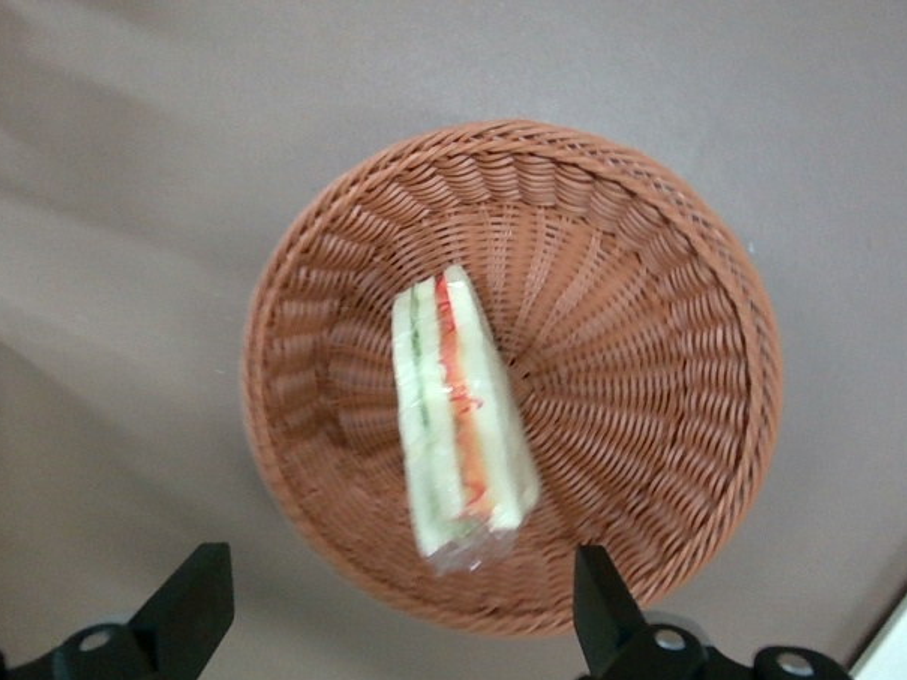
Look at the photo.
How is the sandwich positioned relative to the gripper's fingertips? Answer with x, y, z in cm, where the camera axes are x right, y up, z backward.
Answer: (1.5, 2.7, -11.3)
